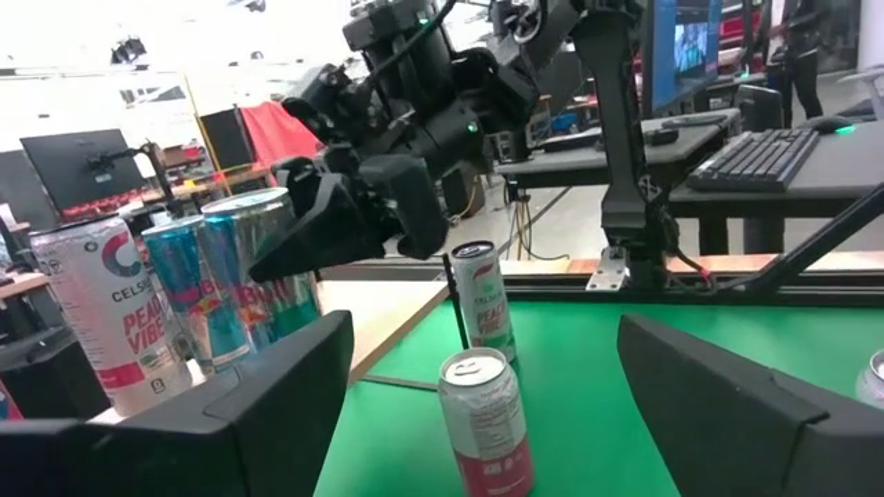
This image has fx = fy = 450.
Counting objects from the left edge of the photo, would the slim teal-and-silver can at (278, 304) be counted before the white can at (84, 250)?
No
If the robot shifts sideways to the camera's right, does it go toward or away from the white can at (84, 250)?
Away from
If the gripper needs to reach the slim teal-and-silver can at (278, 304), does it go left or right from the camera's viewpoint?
Left
